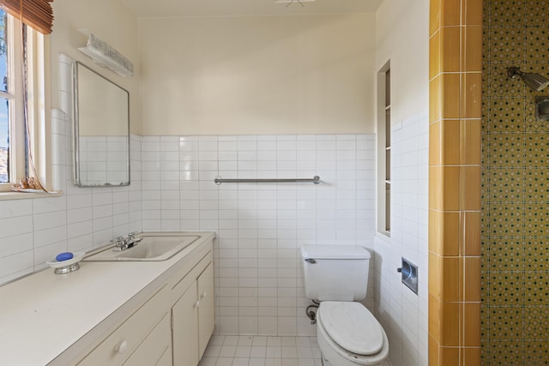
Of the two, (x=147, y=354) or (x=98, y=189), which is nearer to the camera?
(x=147, y=354)

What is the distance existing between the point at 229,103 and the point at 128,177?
94 centimetres

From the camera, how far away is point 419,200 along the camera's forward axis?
140 centimetres

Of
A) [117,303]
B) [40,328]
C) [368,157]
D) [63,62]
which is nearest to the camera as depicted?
[40,328]

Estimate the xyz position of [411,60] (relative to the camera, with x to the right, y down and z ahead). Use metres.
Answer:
(0.76, -0.68, 1.50)

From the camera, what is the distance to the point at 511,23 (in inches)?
59.6

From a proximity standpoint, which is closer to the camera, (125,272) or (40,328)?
(40,328)

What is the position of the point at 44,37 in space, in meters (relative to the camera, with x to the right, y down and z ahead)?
(-1.13, -0.72, 1.32)

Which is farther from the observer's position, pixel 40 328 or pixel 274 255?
pixel 274 255

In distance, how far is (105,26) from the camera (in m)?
1.76

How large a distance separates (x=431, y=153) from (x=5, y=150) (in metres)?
1.97

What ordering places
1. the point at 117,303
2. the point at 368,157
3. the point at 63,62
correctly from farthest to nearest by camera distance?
the point at 368,157 > the point at 63,62 > the point at 117,303

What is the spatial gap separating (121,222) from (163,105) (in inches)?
37.4

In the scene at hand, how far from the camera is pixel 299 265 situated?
83.0 inches

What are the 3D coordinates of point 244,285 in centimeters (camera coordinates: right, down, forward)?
(-24, 81, 213)

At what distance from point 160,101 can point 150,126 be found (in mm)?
215

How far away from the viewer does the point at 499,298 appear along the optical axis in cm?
158

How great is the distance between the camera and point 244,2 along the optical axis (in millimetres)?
1936

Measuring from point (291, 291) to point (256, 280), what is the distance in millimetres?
289

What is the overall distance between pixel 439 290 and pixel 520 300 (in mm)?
816

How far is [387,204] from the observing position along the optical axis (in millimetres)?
2100

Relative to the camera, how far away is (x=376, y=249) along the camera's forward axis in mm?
2055

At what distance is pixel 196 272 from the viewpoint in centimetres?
165
